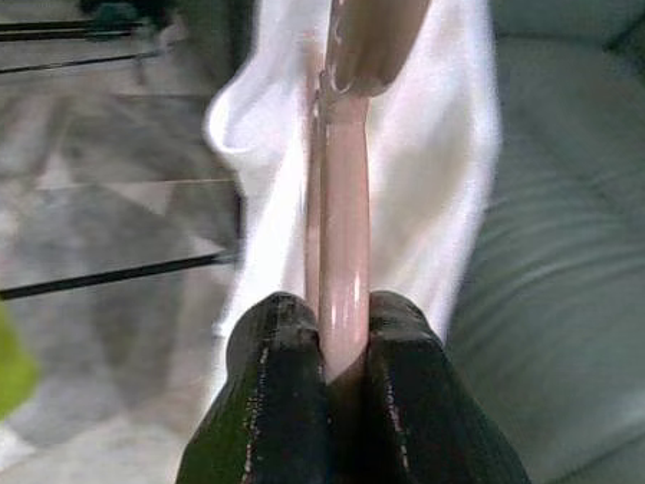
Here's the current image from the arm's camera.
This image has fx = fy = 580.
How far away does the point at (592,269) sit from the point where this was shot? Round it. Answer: 54 cm
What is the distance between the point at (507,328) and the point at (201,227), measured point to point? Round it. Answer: 66 cm
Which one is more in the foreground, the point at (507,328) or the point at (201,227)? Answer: The point at (507,328)
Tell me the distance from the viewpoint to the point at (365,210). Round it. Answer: 9 cm
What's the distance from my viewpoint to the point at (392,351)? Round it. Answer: 7 cm
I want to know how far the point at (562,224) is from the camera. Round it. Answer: 58 cm
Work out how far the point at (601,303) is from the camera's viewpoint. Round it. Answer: 51 cm
